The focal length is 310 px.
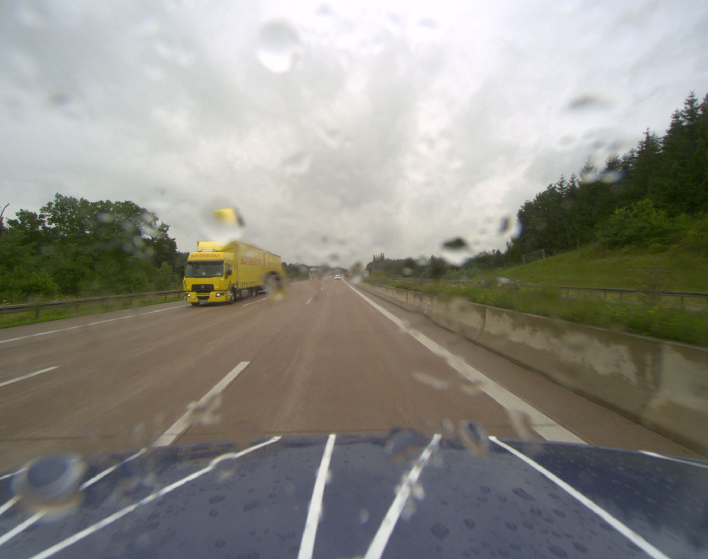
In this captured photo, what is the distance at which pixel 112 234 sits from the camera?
1629 inches

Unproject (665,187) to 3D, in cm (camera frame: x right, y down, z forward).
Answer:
(3826, -1135, 4152)

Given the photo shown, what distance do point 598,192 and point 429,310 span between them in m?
58.4

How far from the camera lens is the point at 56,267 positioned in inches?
1222

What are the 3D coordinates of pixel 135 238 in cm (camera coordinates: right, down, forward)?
(-3787, -698, 5104)

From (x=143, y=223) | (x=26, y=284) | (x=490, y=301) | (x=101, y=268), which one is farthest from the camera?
(x=143, y=223)

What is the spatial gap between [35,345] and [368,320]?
32.2ft

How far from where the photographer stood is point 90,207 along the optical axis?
40732 millimetres

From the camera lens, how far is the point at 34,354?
6914 millimetres

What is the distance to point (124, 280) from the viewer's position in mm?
40311

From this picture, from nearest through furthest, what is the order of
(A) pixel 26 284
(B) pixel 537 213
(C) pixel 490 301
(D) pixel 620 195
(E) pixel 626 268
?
(C) pixel 490 301 → (A) pixel 26 284 → (E) pixel 626 268 → (D) pixel 620 195 → (B) pixel 537 213

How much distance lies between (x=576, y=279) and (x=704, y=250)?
10.1 meters

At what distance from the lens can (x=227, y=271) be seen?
18.2 m

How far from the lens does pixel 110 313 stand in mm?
15589

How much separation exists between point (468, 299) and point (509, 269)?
5633cm

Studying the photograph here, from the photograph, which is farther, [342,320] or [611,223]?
[611,223]

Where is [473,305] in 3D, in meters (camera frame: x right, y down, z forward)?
(2.89, 0.65, 7.90)

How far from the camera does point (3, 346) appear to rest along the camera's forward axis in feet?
26.0

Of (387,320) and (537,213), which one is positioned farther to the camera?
(537,213)

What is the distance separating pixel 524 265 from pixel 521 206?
46.7 feet

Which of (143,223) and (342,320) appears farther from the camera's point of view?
(143,223)

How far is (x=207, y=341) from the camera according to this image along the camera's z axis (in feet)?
26.5

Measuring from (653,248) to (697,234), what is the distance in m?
3.79
